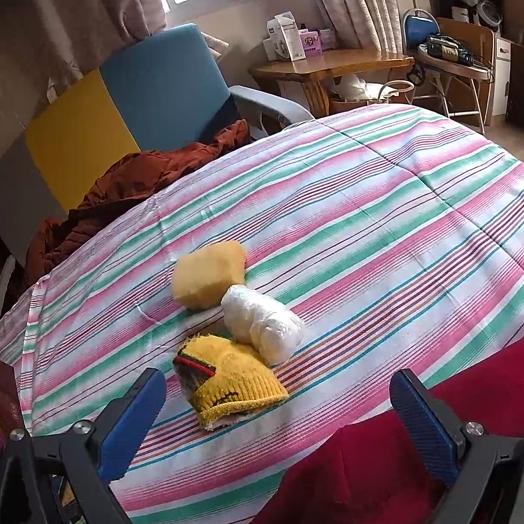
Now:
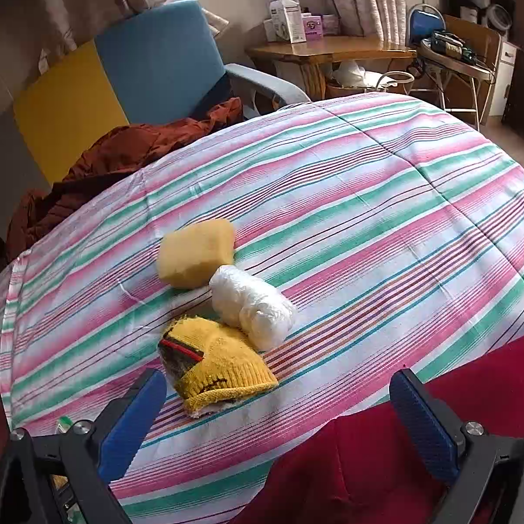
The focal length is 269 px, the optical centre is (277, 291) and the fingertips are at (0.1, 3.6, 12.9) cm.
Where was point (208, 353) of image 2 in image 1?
[220, 368]
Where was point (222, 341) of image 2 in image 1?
[233, 357]
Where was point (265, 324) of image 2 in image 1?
[273, 339]
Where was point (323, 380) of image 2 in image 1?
[333, 391]
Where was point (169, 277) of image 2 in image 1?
[183, 298]
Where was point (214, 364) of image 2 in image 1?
[225, 378]
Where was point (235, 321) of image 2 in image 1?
[246, 337]
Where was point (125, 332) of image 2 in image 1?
[143, 351]
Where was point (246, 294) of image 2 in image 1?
[255, 311]
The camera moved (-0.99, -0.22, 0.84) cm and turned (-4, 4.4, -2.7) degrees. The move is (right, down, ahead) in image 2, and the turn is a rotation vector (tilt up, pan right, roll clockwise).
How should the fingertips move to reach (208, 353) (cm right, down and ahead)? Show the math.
Match in image 1: (220, 368)
Lens distortion: small
Corrected for the turn = (220, 368) rotated by (4, -4.4, 2.7) degrees = (196, 346)
Disparity in x = 196 - 208 = -12 px
Pixels from centre = 196 - 277 = -81 px
Depth = (focal length * move right - pixels from centre * move ahead) / disparity = (269 * (-0.99) - (-81) * 0.84) / (-12) = (-266.31 - (-68.04)) / (-12) = -198.27 / (-12) = 16.5 cm
Right of the camera: about -4.4 cm
Down from the camera: about 4.0 cm
From the fingertips = (right, down, depth) - fingertips = (-4.4, 4.0, 16.5) - (0.1, 3.6, 12.9) = (-4.5, 0.4, 3.6) cm
Is that point where the fingertips would close? no
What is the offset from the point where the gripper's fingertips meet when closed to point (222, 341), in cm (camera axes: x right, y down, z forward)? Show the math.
Match in image 1: (233, 357)
Lens distortion: small
Corrected for the turn = (233, 357) rotated by (4, -4.4, 2.7) degrees = (210, 336)
Disparity in x = 210 - 222 = -12 px
Pixels from centre = 210 - 277 = -67 px
Depth = (focal length * move right - pixels from centre * move ahead) / disparity = (269 * (-0.99) - (-67) * 0.84) / (-12) = (-266.31 - (-56.28)) / (-12) = -210.03 / (-12) = 17.5 cm
Right of the camera = (x - centre x) * depth / focal length = (222 - 277) * 17.5 / 269 = -3.6 cm
Down from the camera = (y - centre y) * depth / focal length = (341 - 291) * 17.5 / 269 = 3.3 cm
From the fingertips = (right, down, depth) - fingertips = (-3.6, 3.3, 17.5) - (0.1, 3.6, 12.9) = (-3.7, -0.3, 4.6) cm
Is that point where the fingertips would close? no
